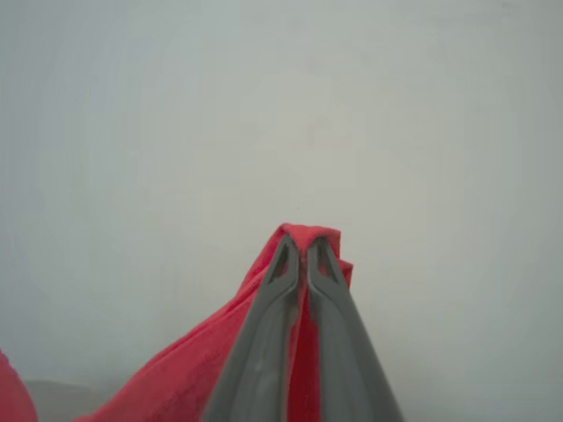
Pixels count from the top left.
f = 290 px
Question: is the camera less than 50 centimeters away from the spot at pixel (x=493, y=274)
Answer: Yes.

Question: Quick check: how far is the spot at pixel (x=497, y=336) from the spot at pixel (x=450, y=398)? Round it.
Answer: Around 13 centimeters.

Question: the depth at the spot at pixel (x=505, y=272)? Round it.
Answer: Around 35 centimeters.

